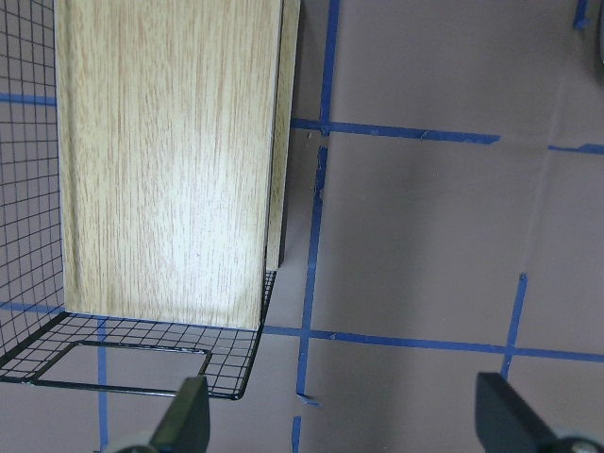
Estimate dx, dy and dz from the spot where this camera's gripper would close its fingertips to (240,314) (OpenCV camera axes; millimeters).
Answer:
(-71, 22, 232)

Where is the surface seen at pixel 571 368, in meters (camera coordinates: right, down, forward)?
(0.316, 0.170, 0.518)

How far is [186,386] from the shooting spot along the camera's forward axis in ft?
0.457

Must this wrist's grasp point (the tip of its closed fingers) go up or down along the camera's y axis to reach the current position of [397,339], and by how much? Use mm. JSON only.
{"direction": "down", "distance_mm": 75}

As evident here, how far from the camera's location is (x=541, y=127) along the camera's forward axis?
0.458 metres

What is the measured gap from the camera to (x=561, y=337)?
51.0cm

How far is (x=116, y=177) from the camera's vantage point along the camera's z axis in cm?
33.1

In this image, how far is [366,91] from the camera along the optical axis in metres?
0.452

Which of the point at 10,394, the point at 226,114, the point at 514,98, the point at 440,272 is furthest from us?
the point at 10,394

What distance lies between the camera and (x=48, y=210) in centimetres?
48.9

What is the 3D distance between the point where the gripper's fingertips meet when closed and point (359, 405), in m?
0.409

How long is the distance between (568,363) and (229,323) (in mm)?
408

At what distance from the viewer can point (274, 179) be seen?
45.8 centimetres

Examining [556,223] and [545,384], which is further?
[545,384]

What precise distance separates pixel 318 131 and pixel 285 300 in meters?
0.195

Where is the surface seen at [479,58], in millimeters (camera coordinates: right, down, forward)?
(177, -170, 443)

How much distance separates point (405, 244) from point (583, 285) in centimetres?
21.0

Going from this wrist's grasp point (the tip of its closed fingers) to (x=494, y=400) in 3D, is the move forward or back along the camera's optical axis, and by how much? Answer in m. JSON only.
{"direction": "back", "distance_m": 0.031}

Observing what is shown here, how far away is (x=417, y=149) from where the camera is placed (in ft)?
1.525

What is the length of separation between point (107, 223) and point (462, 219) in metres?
0.357

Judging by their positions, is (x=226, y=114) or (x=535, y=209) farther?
(x=535, y=209)

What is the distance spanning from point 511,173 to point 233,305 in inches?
12.72

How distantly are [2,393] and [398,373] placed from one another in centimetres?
49.0

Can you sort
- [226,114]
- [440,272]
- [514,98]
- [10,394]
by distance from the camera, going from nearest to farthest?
[226,114], [514,98], [440,272], [10,394]

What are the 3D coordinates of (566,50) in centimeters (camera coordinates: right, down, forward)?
(26.4, -17.8, 44.0)

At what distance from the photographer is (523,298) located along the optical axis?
500 millimetres
